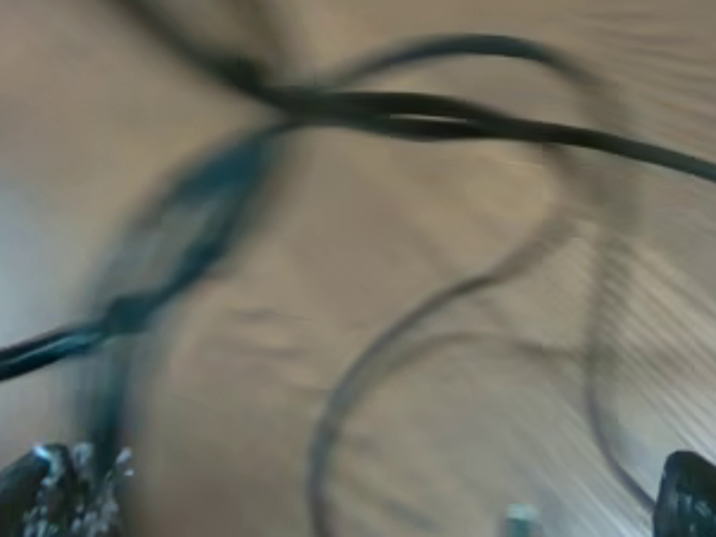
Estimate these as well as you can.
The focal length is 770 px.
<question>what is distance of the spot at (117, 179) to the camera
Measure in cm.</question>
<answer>51.3 cm</answer>
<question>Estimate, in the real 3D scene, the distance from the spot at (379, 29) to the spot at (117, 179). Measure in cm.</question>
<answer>20.0 cm</answer>
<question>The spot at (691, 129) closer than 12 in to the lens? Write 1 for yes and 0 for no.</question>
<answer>0</answer>
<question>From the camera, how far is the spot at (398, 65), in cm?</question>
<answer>48.3 cm</answer>
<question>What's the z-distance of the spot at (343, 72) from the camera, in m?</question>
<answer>0.496 m</answer>
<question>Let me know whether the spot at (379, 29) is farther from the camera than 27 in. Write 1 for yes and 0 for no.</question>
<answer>0</answer>
